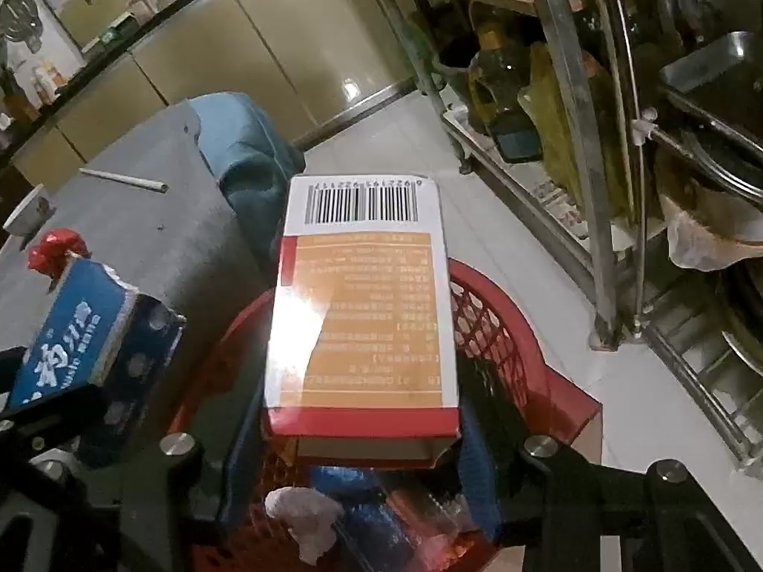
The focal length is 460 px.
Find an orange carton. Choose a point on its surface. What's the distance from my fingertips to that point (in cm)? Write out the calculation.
Where the fingertips would meet: at (355, 361), depth ≈ 12.9 cm
Orange carton: at (364, 310), depth ≈ 11.0 cm
Ahead = object depth - fingertip depth = 11.0 - 12.9 = -1.9 cm
Right of the fingertips ≈ 0.2 cm
Down from the fingertips ≈ -1.8 cm
Total distance = √(ahead² + right² + down²) = √((-1.9)² + 0.2² + (-1.8)²) = 2.6 cm
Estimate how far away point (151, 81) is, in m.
1.464
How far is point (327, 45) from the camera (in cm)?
153.1
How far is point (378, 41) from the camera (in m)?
1.555
